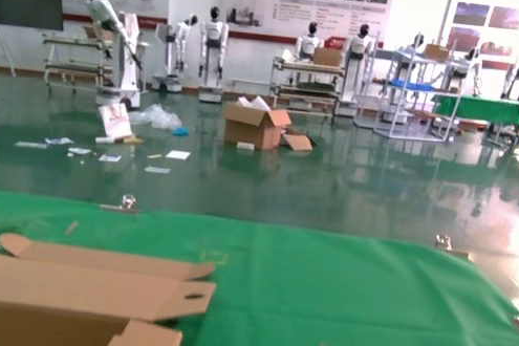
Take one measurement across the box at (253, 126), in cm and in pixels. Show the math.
True size ≈ 56.8 cm
Edges: (226, 122), (281, 131)
Size in pixels = √((281 - 226)² + (131 - 122)²) = 56 px
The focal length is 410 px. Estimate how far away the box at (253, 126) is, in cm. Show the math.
Distance = focal length × true size / size in pixels = 410 × 56.8 / 56 = 415.9 cm
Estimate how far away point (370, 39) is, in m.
5.434
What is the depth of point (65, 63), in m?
5.722
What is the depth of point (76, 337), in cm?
39.3
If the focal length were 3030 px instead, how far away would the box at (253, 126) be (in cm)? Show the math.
Distance = focal length × true size / size in pixels = 3030 × 56.8 / 56 = 3073.3 cm
